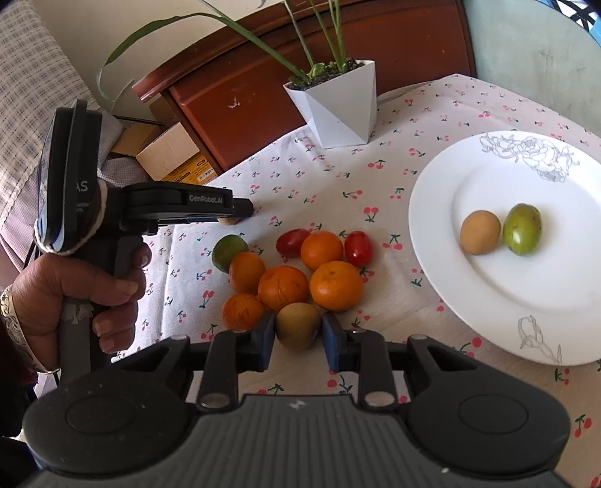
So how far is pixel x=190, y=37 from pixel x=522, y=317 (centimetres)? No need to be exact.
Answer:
81 cm
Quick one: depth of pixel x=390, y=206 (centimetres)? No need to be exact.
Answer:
21 cm
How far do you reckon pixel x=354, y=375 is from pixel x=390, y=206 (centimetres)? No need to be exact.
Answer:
13 cm
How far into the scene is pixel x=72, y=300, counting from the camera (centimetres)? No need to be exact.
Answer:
13 cm
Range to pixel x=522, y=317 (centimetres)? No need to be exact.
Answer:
11 cm
